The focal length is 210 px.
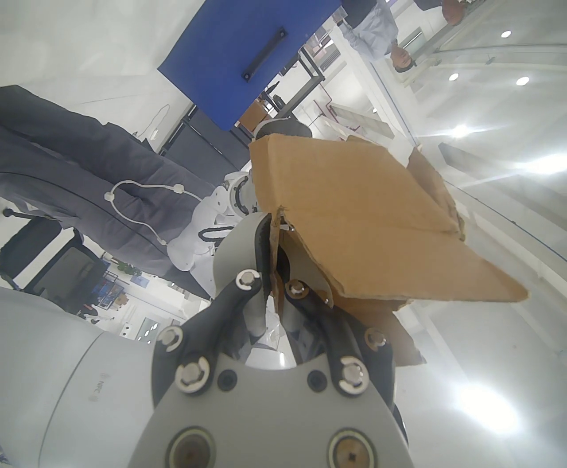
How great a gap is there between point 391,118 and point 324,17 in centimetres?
531.8

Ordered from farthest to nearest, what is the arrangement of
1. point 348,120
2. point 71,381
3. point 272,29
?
point 348,120
point 272,29
point 71,381

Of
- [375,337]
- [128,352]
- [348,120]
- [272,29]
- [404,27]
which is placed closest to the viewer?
[375,337]

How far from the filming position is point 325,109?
6.650m

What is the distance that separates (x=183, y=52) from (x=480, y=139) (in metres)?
5.742

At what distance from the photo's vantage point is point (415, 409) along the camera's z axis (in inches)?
127.95

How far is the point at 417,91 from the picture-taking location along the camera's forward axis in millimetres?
4691

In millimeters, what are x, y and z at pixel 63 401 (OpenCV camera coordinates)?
(-284, 224, 252)

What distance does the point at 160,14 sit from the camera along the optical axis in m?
0.293

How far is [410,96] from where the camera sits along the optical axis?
14.713 ft

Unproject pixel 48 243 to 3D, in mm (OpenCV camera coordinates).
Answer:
(-1412, 58, 1230)

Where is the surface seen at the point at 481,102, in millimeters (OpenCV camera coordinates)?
(4004, -2557, 3763)

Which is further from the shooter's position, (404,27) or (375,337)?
(404,27)

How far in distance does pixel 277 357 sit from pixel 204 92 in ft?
2.116

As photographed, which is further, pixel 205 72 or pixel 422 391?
pixel 422 391

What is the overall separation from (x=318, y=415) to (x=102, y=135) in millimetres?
992

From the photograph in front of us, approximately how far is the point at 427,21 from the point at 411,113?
5.686 feet

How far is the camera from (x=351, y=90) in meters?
5.965

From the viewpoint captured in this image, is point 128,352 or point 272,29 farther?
point 272,29

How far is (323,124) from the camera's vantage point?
6.761m

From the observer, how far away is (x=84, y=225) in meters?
0.647

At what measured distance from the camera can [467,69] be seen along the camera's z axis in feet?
12.680
